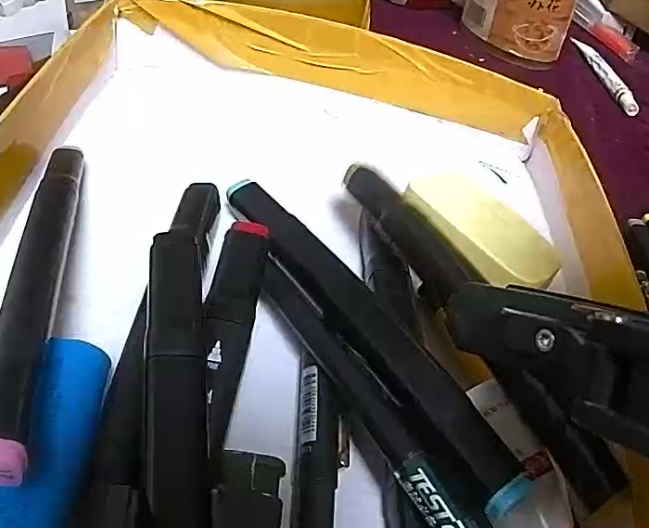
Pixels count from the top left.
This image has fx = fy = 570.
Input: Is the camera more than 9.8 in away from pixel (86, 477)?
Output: No.
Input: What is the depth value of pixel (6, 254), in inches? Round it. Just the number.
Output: 7
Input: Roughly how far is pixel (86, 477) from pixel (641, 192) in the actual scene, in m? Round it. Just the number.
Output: 0.33
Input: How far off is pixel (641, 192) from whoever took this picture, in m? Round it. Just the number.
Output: 0.31
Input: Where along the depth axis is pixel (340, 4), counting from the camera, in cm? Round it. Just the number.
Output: 29
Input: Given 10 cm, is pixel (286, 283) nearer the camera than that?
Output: No.
